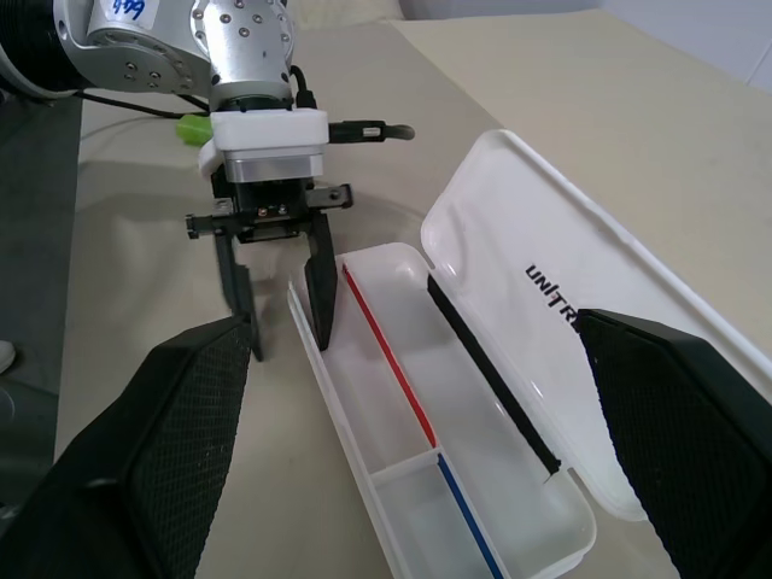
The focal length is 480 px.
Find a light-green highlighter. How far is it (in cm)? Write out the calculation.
Position in the image: (194, 124)
Edges: (192, 145), (196, 115)
Apparent size = √((196 − 192)² + (145 − 115)²) = 30 px
Physical size ≈ 2.6 cm
Depth = focal length × physical size / apparent size = 480 × 2.6 / 30 = 41.6 cm
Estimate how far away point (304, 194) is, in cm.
25.5
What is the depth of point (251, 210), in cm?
24.9
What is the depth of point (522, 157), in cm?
25.6
